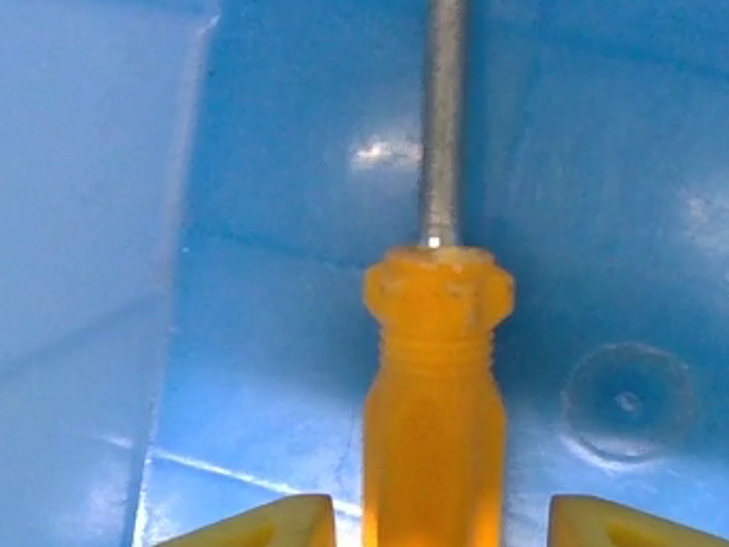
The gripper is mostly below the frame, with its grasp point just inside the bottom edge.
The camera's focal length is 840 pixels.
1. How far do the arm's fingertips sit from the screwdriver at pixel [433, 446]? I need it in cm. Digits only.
1.1
